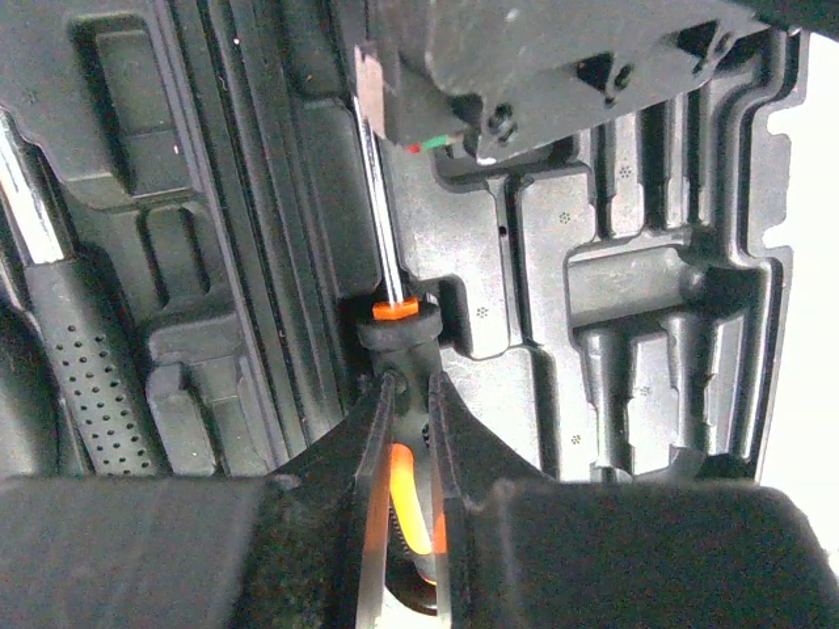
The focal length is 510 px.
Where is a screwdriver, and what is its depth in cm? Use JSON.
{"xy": [88, 350], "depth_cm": 11.6}
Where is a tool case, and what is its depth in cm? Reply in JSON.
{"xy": [598, 269], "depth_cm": 15.1}
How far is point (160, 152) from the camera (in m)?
0.112
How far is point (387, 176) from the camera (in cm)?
11.8
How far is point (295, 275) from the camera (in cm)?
12.2
